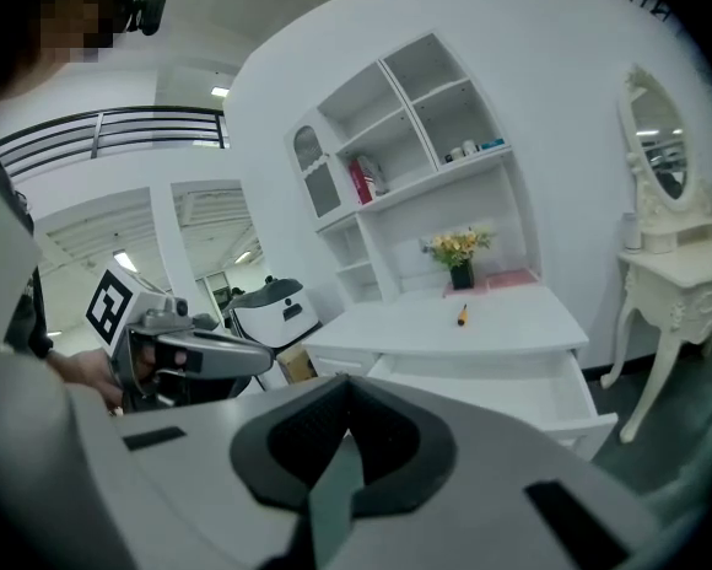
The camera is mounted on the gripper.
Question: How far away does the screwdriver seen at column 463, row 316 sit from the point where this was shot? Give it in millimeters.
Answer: It's roughly 557 mm from the lens.

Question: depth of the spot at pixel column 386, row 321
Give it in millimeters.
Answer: Around 789 mm.

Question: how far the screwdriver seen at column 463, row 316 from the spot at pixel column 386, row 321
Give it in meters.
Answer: Straight line: 0.327 m.

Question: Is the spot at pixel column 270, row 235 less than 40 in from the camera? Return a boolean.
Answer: False

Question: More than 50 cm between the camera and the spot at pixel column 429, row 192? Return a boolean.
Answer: True

